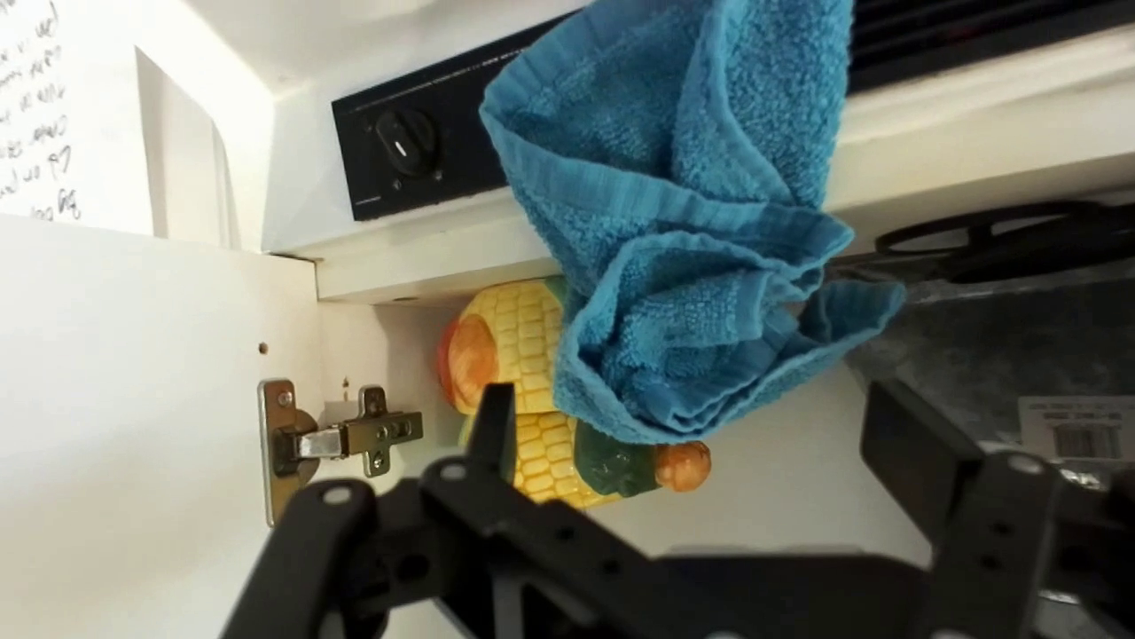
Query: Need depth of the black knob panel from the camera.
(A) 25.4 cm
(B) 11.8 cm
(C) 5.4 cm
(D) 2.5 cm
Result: (A) 25.4 cm
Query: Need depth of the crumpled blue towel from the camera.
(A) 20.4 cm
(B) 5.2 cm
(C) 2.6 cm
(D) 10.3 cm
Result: (A) 20.4 cm
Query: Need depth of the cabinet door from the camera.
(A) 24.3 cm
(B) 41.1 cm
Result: (A) 24.3 cm
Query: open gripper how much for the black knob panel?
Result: 2.1 cm.
